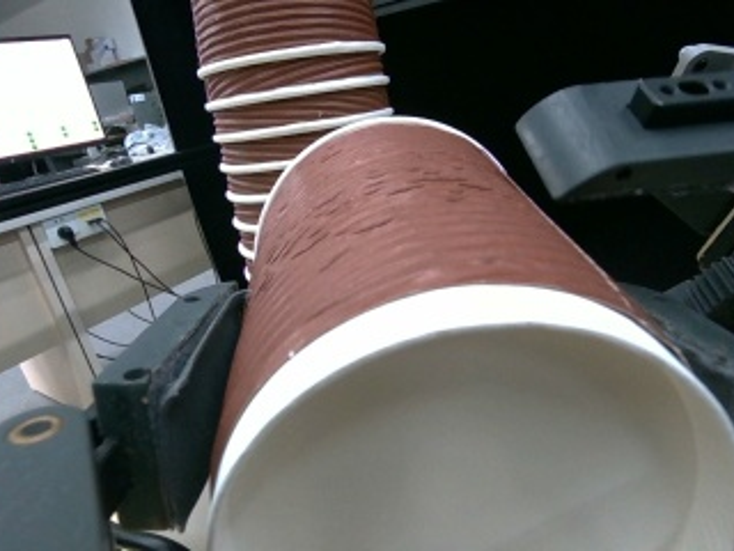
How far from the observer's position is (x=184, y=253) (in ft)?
5.759

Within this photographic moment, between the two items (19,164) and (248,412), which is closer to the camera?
(248,412)

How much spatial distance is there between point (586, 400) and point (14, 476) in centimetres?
6.7

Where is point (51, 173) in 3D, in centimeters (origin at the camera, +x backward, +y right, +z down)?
(-172.6, -108.3, -35.1)

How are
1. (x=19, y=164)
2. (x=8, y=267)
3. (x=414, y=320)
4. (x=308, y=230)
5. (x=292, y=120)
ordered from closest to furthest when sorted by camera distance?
(x=414, y=320), (x=308, y=230), (x=292, y=120), (x=8, y=267), (x=19, y=164)

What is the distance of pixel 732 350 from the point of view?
70 millimetres

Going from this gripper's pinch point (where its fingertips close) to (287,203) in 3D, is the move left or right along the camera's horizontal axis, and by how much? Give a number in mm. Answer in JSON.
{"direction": "left", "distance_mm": 29}

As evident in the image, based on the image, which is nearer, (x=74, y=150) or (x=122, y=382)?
(x=122, y=382)

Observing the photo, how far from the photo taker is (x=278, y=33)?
0.646 feet

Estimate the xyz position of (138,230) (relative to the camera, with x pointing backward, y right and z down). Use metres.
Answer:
(-1.612, -0.731, -0.144)

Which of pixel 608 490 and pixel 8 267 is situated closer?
pixel 608 490

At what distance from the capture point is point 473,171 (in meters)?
0.095

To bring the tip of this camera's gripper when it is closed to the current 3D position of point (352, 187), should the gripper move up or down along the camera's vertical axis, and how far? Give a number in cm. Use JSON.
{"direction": "up", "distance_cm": 2.4}

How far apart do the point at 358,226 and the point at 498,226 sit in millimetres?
21

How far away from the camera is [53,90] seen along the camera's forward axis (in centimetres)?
166.4

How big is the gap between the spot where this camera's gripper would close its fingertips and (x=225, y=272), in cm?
142.8

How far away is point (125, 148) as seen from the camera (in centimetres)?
184.6

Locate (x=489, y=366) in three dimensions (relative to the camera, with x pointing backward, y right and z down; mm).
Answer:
(-61, 15, 11)

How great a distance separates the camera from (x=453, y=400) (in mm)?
63

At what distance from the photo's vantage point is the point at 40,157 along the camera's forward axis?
5.451ft

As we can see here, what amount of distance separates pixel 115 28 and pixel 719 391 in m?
5.883

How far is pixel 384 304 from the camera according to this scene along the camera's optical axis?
0.196ft

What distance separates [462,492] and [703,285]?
0.402 ft

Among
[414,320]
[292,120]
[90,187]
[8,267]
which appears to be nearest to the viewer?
[414,320]

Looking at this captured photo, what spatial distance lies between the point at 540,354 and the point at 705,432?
0.024 meters

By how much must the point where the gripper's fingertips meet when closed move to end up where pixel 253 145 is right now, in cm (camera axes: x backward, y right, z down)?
(-10.3, -6.1, -6.4)

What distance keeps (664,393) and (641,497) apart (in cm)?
1.8
